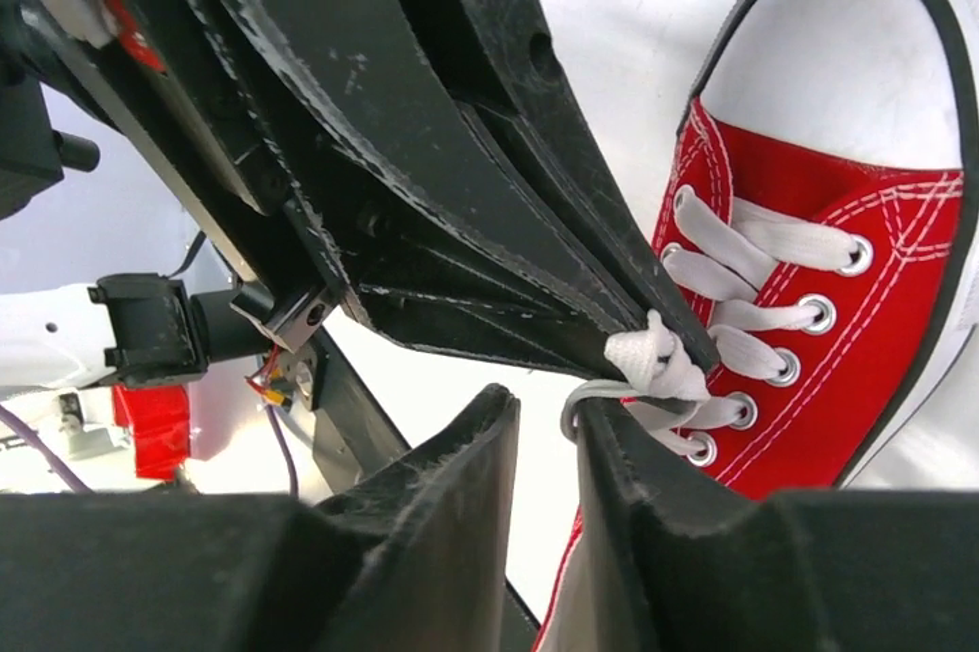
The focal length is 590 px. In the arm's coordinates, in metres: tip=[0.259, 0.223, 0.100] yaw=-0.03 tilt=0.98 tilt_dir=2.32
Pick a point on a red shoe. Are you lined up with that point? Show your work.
Red shoe: at (842, 213)
Where the gripper would land, going straight down: (734, 333)
Offset right in the picture ≈ 0.049 m
Offset up in the picture ≈ 0.046 m
Picture right, in the arm's axes = (cos(yaw), sin(yaw)) = (cos(-0.03), sin(-0.03)) = (1.000, -0.030)
Picture up, in the arm's axes = (-sin(yaw), cos(yaw)) = (0.030, 1.000)
Move = offset right × picture right + offset up × picture up = 0.049 × (1.000, -0.030) + 0.046 × (0.030, 1.000) = (0.050, 0.045) m
New position = tip + move = (0.259, 0.223) + (0.050, 0.045) = (0.309, 0.268) m
Length of the move = √(0.050² + 0.045²) = 0.067 m
Lined up (within 0.02 m)? 0.067 ≥ 0.02, so no
